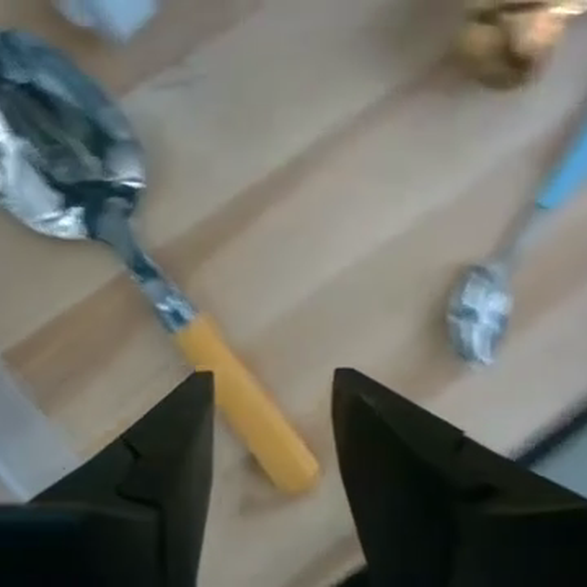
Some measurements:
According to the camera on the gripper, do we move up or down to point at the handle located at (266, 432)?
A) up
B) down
B
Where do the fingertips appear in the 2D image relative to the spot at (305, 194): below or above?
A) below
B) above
A
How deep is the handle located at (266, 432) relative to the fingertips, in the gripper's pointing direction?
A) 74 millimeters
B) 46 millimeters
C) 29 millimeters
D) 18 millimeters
A
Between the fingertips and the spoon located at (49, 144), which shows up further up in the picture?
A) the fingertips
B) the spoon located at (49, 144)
B
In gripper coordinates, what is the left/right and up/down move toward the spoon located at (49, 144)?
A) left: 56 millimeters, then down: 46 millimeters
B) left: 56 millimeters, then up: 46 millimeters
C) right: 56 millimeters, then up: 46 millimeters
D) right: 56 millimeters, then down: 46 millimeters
B
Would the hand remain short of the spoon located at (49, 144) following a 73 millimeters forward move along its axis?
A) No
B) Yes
A
